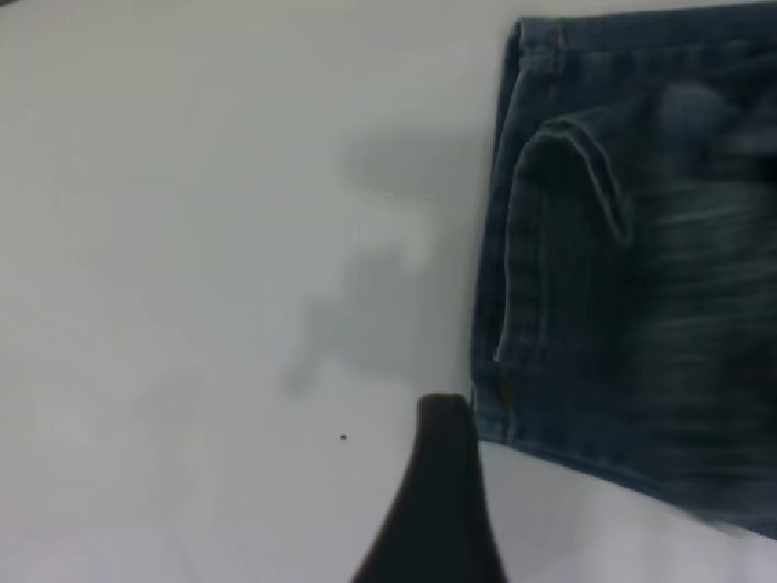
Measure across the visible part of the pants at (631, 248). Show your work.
Actual size ≈ 20.1 cm
Edges: (631, 14), (631, 488)
Size in pixels = 488 − 14 = 474 px
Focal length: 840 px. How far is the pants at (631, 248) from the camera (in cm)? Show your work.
Distance = focal length × actual size / size in pixels = 840 × 20.1 / 474 = 35.6 cm
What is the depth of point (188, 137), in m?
0.389
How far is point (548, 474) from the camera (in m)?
0.356
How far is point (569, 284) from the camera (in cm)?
35.7
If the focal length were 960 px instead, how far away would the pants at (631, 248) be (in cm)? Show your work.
Distance = focal length × actual size / size in pixels = 960 × 20.1 / 474 = 40.7 cm
